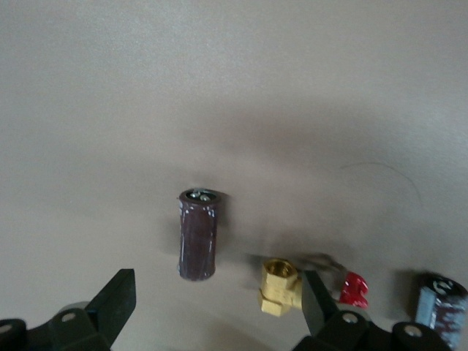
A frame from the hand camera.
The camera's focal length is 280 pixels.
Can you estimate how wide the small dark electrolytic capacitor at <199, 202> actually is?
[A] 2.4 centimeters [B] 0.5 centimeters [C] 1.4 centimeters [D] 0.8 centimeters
[A]
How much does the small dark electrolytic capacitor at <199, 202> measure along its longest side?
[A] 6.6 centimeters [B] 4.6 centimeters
[A]
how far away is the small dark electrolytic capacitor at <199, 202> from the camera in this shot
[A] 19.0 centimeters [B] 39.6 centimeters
[A]
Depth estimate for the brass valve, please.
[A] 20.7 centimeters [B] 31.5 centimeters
[A]
